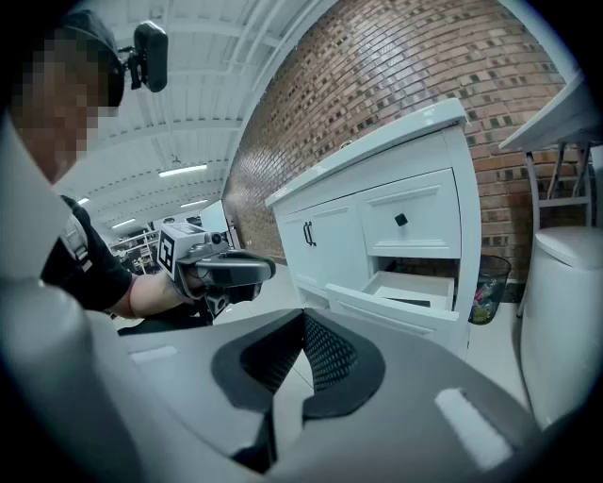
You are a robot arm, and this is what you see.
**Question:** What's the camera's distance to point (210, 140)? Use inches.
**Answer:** Roughly 93.6 inches.

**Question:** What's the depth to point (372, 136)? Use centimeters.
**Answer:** Roughly 31.0 centimeters.

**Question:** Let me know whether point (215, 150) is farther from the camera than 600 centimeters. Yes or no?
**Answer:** No.

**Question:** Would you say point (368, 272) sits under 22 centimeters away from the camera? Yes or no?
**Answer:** No.

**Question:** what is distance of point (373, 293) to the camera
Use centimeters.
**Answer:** Roughly 43.1 centimeters.

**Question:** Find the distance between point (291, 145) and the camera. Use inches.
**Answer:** Roughly 51.1 inches.

